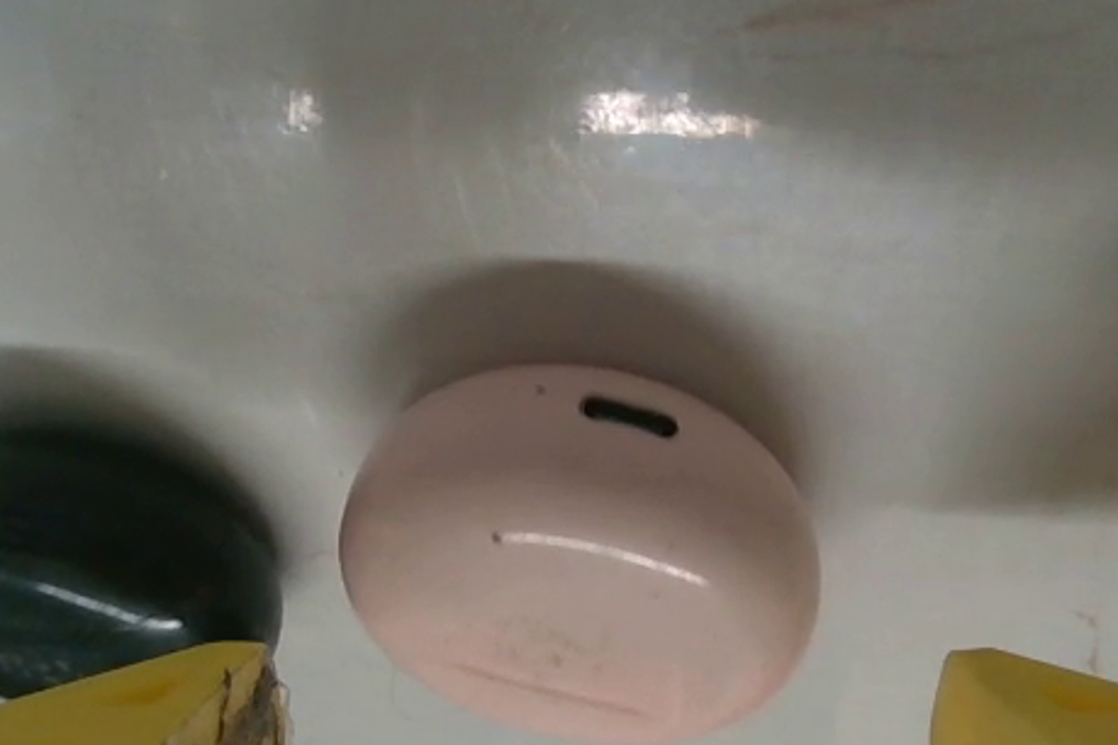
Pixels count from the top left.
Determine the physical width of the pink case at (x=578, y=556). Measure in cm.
That'd be about 4.7 cm.

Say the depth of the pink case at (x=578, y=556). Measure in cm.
It's about 8.3 cm away.

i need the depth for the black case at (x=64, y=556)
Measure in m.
It's 0.104 m away.

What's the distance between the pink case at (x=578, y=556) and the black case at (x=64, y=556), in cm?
Roughly 6.1 cm.

